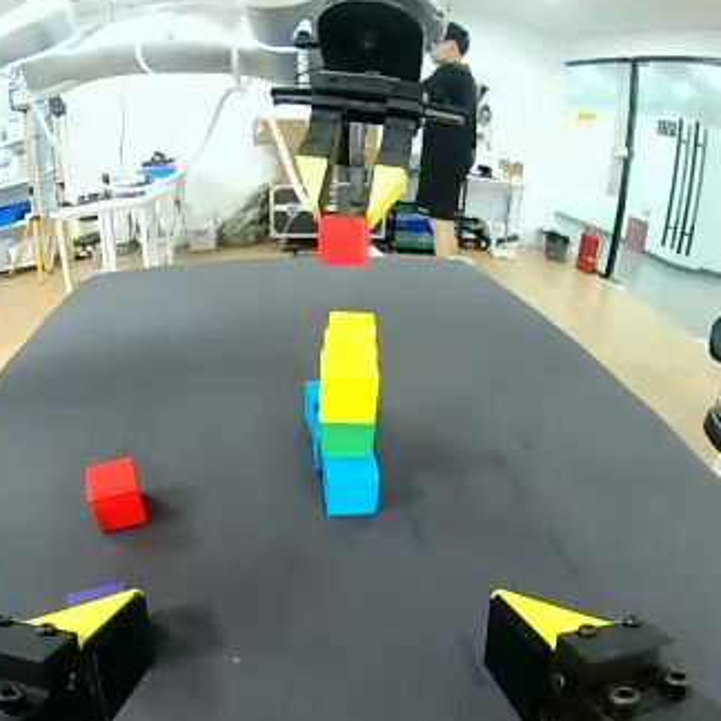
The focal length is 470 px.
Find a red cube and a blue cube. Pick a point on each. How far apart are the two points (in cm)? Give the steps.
Red cube: at (114, 495), depth: about 24.6 cm
Blue cube: at (352, 477), depth: about 27.0 cm
Offset across the image: about 13.6 cm
Depth offset = 27.0 - 24.6 = 2.4 cm
Total distance = sqrt(offset across the image^2 + depth offset^2) = sqrt(13.6^2 + 2.4^2) = 13.8 cm
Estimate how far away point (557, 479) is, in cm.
31.4
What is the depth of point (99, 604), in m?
0.087
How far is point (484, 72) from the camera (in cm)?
338.0
